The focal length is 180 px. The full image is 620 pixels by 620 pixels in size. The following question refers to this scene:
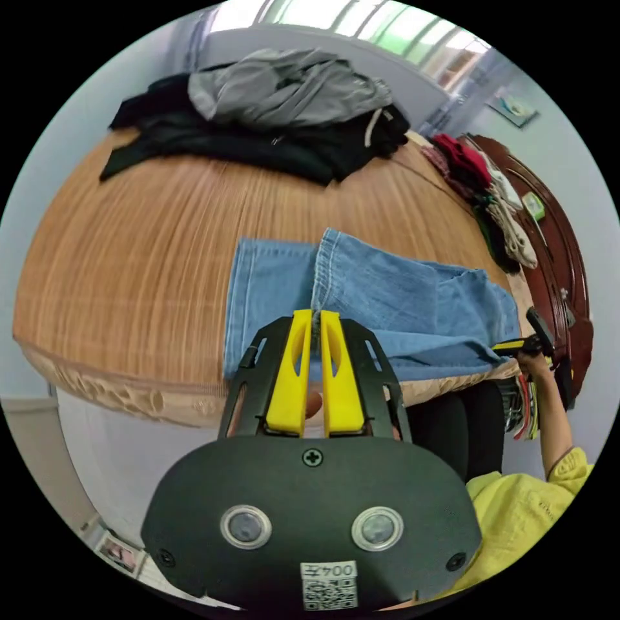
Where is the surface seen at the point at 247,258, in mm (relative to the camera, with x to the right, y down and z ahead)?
(-116, -105, 310)

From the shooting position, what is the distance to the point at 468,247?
649mm

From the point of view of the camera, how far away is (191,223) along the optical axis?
0.982 ft

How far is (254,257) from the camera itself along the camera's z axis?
0.314m

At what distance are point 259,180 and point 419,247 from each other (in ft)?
1.644

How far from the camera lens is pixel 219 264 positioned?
299 mm

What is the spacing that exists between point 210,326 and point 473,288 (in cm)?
76.6

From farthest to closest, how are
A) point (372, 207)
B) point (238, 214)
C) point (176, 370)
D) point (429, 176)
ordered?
1. point (429, 176)
2. point (372, 207)
3. point (238, 214)
4. point (176, 370)

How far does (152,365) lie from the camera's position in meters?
0.224

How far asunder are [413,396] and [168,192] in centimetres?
72.4

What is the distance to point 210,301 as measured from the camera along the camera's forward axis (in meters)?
0.280

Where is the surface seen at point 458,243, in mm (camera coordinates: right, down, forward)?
(649, -318, 612)

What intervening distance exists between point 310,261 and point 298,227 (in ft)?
0.303

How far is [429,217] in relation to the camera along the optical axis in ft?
1.873

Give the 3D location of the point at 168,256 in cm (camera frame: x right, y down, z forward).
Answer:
(-27.2, -11.3, 27.1)

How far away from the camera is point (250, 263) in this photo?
0.310m

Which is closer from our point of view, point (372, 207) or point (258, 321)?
point (258, 321)

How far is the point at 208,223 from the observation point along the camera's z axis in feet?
1.017

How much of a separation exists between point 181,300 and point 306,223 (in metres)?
0.299

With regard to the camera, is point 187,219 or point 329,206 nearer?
point 187,219

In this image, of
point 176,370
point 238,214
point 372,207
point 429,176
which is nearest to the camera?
point 176,370

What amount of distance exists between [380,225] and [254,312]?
41.8 cm

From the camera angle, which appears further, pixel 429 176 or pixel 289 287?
pixel 429 176
